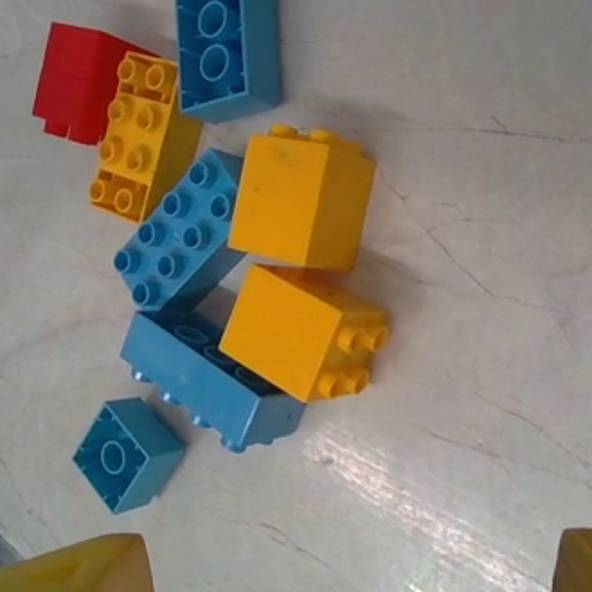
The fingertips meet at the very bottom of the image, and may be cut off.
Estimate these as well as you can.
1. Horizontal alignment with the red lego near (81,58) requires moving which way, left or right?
left
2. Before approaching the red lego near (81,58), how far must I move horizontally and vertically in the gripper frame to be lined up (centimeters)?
10.2 to the left, 3.8 up
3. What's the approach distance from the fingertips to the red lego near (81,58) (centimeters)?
21.8
